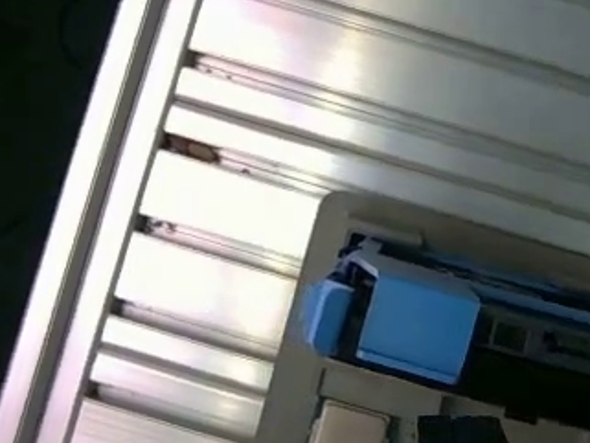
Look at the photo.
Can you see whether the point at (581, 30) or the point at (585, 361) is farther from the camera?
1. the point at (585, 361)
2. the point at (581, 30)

2

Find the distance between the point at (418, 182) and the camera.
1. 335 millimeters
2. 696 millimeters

1

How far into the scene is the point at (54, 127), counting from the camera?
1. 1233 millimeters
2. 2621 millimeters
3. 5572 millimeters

1

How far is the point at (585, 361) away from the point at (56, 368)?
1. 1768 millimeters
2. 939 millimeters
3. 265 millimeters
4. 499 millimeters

3

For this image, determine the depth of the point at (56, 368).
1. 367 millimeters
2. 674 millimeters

1

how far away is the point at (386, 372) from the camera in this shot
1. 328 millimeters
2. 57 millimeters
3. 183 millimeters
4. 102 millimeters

3

